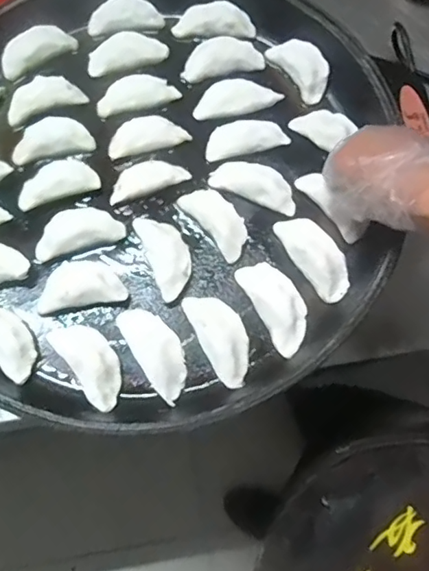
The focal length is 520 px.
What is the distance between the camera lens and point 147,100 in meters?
0.59

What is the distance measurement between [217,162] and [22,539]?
3.656 ft

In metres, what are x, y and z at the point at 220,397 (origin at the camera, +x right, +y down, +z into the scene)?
(0.004, 0.102, 0.499)

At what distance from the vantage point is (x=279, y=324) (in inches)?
20.25

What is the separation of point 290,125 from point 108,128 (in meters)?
0.22

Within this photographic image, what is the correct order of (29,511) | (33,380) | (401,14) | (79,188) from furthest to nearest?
(29,511), (401,14), (79,188), (33,380)

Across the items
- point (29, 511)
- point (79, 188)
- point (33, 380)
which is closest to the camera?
point (33, 380)

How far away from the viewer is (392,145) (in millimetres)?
439

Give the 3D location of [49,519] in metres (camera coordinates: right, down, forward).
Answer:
(-0.403, 0.562, 1.303)

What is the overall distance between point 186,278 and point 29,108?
0.912 feet

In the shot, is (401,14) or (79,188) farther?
(401,14)

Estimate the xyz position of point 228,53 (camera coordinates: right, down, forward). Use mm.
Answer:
(17, -280, 603)

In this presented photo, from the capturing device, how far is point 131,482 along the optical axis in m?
1.33

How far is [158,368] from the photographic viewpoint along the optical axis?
50.4cm

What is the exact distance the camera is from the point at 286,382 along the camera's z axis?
46.3cm

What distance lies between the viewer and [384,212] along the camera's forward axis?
0.44 meters

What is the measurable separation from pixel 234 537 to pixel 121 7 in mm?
1172

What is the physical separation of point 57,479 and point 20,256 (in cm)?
95.4

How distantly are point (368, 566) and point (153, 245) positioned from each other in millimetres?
346

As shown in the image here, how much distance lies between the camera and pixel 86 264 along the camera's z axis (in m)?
0.53

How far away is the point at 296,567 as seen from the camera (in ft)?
1.17

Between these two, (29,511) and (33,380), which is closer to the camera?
(33,380)

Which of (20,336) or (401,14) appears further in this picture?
(401,14)
